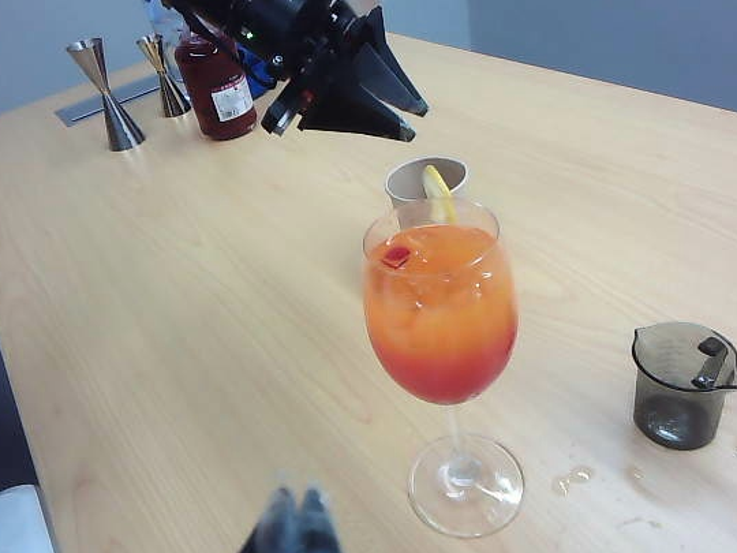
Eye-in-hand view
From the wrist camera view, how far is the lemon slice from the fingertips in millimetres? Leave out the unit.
221
